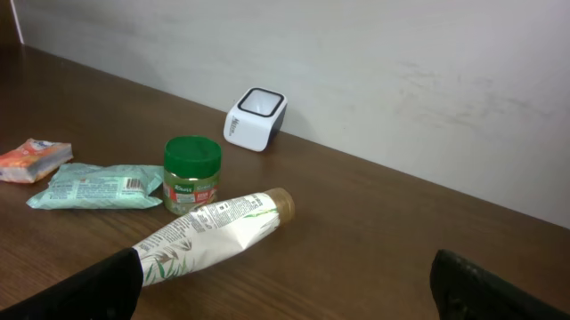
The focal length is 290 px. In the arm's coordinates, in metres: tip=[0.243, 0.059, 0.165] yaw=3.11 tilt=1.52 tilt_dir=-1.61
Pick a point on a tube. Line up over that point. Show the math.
Tube: pixel (223, 228)
Spot straight below the gripper: below the image
Offset right in the image ≈ -0.037 m
Offset up in the image ≈ 0.167 m
Image right, in the arm's axes = (cos(yaw), sin(yaw)) = (cos(3.11), sin(3.11)) = (-1.000, 0.032)
Image up, in the arm's axes = (-sin(yaw), cos(yaw)) = (-0.032, -1.000)
Move = offset right · image right + offset up · image up = -0.037 · (-1.000, 0.032) + 0.167 · (-0.032, -1.000) = (0.032, -0.168) m
Goal = tip + move = (0.243, 0.059) + (0.032, -0.168) = (0.275, -0.109) m
Distance to move = √(0.032² + (-0.168)²) = 0.171 m
Lined up before moving (within 0.02 m)? 0.171 ≥ 0.02, so no
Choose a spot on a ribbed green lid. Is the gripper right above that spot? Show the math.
Ribbed green lid: pixel (192, 152)
Spot straight below the gripper: below the image
Offset right in the image ≈ -0.089 m
Offset up in the image ≈ 0.230 m
Image right, in the arm's axes = (cos(yaw), sin(yaw)) = (cos(3.11), sin(3.11)) = (-1.000, 0.032)
Image up, in the arm's axes = (-sin(yaw), cos(yaw)) = (-0.032, -1.000)
Move = offset right · image right + offset up · image up = -0.089 · (-1.000, 0.032) + 0.230 · (-0.032, -1.000) = (0.082, -0.233) m
Goal = tip + move = (0.243, 0.059) + (0.082, -0.233) = (0.325, -0.174) m
Distance to move = √(0.082² + (-0.233)²) = 0.247 m
Lined up (within 0.02 m)? 0.247 ≥ 0.02, so no
